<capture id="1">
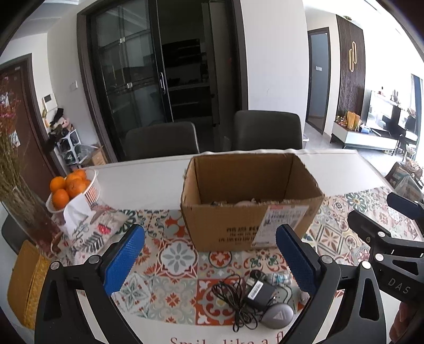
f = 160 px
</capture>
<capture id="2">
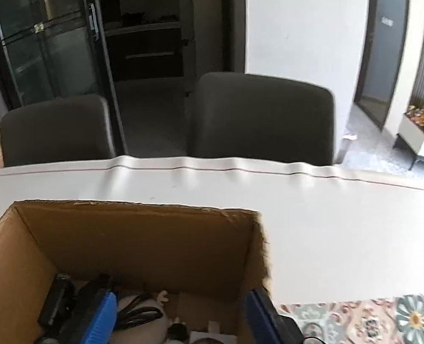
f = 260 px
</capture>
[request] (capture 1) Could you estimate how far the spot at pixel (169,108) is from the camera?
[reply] approx. 55.4 inches
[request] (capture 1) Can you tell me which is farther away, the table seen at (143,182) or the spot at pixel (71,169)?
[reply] the spot at pixel (71,169)
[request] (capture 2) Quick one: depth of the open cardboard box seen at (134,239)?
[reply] approx. 8.4 inches
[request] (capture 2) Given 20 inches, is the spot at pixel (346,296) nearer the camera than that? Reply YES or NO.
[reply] YES
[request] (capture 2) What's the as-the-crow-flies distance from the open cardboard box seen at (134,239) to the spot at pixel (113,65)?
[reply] approx. 128.7 inches
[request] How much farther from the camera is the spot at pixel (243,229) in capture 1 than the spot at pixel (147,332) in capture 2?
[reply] 2.0 inches
